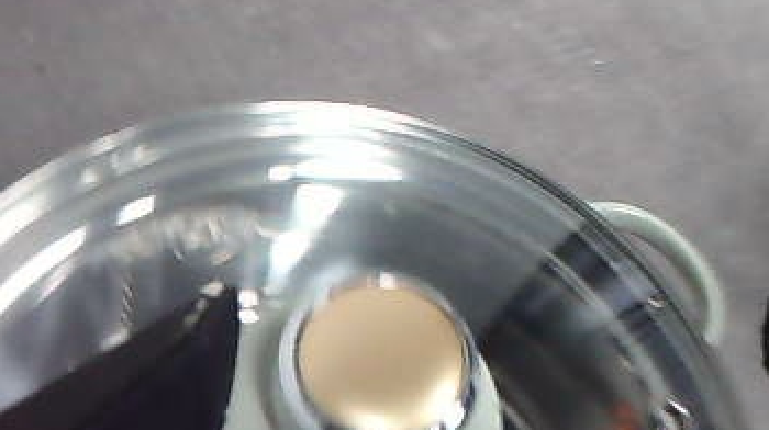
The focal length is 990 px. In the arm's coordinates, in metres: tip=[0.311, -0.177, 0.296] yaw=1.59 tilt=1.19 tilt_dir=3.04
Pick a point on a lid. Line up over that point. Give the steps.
Lid: at (73, 266)
Spot straight below the gripper: below the image
Gap right in the image ≈ -0.088 m
Gap up in the image ≈ 0.105 m
Image right, in the arm's axes = (cos(yaw), sin(yaw)) = (cos(1.59), sin(1.59)) = (-0.019, 1.000)
Image up, in the arm's axes = (-sin(yaw), cos(yaw)) = (-1.000, -0.019)
Move = gap right × image right + gap up × image up = -0.088 × (-0.019, 1.000) + 0.105 × (-1.000, -0.019) = (-0.103, -0.090) m
Target = tip + move = (0.311, -0.177) + (-0.103, -0.090) = (0.208, -0.267) m
Length of the move = √((-0.103)² + (-0.090)²) = 0.137 m
Lined up before moving (within 0.02 m)? 0.137 ≥ 0.02, so no
